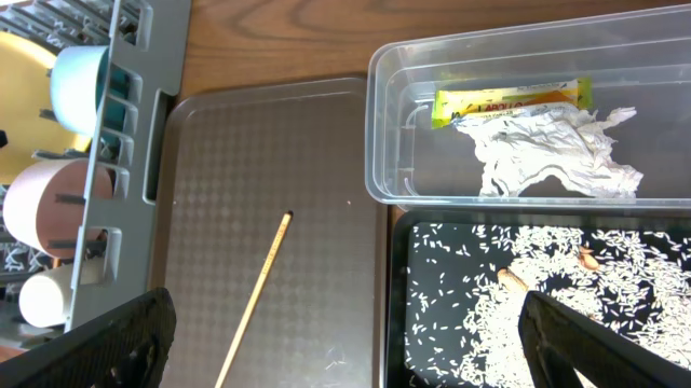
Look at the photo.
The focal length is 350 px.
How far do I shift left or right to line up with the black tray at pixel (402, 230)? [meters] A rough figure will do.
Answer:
Right 0.06 m.
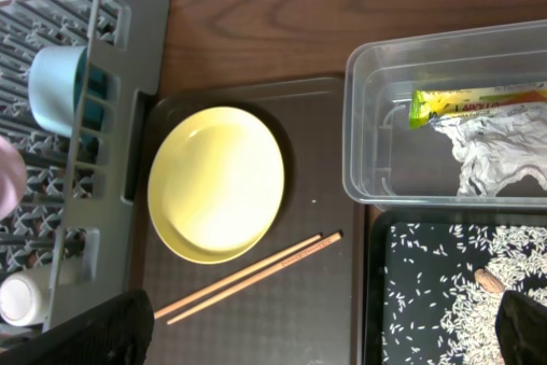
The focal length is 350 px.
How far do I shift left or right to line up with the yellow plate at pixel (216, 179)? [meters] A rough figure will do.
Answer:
Left 0.13 m.
